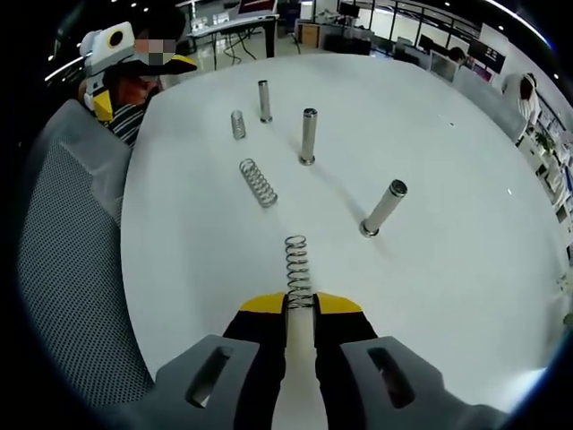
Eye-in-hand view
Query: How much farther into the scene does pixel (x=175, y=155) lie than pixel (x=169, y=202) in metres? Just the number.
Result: 0.038
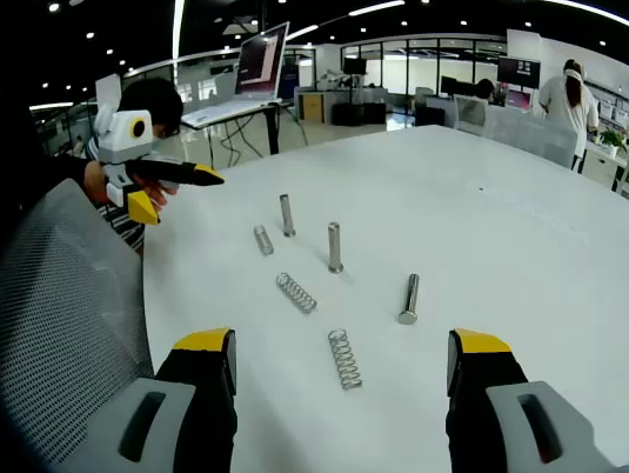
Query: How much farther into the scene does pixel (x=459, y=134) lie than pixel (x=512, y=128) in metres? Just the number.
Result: 0.220
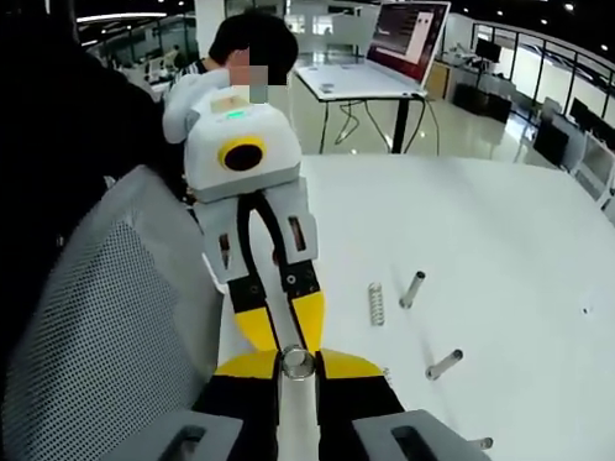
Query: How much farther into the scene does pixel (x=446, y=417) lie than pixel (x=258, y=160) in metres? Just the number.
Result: 0.041
